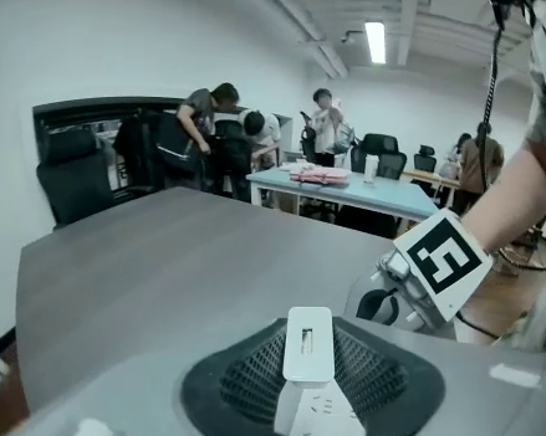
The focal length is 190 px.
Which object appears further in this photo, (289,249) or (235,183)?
(235,183)

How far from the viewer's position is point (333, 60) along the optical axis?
7.774 ft

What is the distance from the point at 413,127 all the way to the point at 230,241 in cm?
382.4

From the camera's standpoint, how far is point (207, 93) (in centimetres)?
131.8

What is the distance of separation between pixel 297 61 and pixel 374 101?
1.565 metres

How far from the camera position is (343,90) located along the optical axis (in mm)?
3093

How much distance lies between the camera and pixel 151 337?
0.233m

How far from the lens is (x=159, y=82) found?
1.237 m

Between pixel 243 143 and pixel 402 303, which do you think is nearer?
pixel 402 303

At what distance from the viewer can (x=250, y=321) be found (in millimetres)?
271

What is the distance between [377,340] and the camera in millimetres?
65

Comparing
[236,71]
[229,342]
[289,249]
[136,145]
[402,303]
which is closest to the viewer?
[402,303]

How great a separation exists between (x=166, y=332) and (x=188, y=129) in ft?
4.629

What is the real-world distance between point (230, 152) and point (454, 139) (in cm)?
374.4

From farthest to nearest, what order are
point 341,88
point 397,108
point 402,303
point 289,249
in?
point 341,88 → point 397,108 → point 289,249 → point 402,303

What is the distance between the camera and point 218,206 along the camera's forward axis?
28.14 inches

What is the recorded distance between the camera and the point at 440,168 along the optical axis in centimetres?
260.4

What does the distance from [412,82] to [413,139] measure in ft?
3.519

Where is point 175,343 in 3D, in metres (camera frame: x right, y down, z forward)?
(-0.146, 0.177, 0.229)

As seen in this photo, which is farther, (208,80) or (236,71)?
(236,71)

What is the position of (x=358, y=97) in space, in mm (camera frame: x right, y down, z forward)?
(1546, -2335, 3006)

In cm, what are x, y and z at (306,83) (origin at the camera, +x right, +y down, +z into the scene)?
(56.6, -260.2, 317.4)

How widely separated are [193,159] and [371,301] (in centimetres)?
154.1
